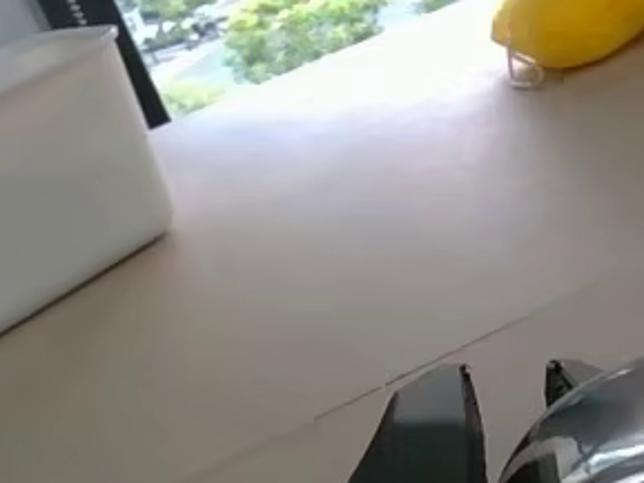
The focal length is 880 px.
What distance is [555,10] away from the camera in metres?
0.41

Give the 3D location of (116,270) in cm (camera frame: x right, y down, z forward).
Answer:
(-8.2, 1.2, 37.1)

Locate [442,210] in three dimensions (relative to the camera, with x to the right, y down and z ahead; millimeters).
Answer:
(43, -12, 317)

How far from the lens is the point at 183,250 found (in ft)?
1.21

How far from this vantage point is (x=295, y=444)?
21.3 centimetres

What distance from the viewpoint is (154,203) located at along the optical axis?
371mm

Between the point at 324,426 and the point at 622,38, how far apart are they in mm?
277

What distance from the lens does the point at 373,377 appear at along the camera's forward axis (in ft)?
0.74

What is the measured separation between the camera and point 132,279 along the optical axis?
357 millimetres

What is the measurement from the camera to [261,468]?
0.21 m

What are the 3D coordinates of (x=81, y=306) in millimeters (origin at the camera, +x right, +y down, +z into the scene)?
(-91, 25, 350)

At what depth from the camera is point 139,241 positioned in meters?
0.37

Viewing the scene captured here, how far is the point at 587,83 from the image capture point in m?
0.38
